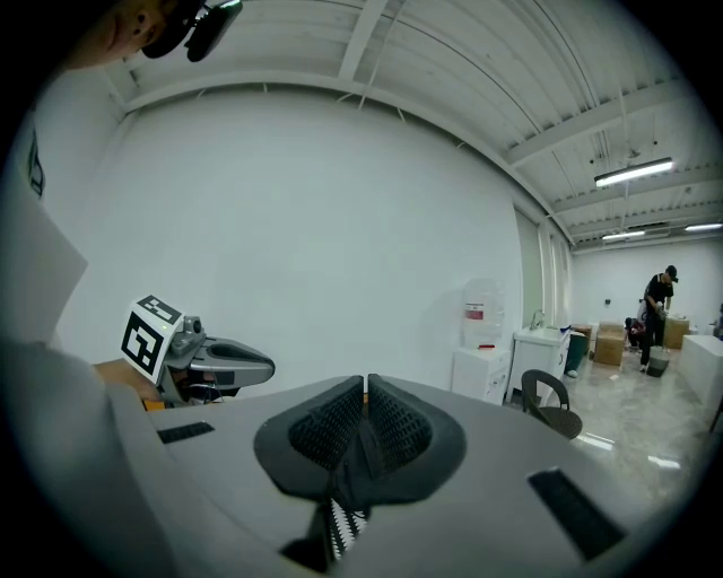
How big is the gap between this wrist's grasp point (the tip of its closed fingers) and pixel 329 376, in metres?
0.93

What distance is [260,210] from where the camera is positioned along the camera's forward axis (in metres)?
0.83

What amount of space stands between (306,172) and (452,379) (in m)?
1.82

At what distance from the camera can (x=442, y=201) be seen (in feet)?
4.14

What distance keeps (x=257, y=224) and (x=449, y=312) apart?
139.3 centimetres

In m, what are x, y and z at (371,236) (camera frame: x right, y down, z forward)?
(0.046, -0.337, 1.034)

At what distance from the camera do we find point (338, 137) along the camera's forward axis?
3.262 feet

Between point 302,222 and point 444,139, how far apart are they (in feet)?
5.87

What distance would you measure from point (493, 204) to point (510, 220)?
0.39 meters

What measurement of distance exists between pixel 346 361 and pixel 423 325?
0.56m

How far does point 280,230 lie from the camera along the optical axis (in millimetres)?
866

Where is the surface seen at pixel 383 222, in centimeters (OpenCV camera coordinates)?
(12.9, -44.2, 106.9)

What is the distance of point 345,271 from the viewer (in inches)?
38.19

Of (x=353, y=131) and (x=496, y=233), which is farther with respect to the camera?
(x=496, y=233)

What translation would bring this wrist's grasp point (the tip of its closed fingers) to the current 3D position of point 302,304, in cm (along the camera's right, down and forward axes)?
(-32.1, 1.8, 78.0)

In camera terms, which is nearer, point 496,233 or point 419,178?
point 419,178

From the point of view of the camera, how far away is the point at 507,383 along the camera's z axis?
1628 mm

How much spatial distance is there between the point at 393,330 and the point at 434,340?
0.35 m

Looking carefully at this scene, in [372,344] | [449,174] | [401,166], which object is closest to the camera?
[372,344]

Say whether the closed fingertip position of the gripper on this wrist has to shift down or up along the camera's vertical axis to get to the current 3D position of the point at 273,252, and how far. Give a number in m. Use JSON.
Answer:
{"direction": "up", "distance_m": 0.261}

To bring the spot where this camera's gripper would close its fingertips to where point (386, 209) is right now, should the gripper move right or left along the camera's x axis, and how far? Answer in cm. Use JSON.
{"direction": "right", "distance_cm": 16.3}

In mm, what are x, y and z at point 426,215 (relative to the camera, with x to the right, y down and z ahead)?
(474, -573, 1193)

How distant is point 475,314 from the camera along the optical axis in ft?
3.44

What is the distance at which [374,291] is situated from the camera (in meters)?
1.02

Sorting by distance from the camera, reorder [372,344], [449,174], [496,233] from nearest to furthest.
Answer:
[372,344] → [449,174] → [496,233]

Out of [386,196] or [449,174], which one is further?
[449,174]

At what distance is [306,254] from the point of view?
0.91m
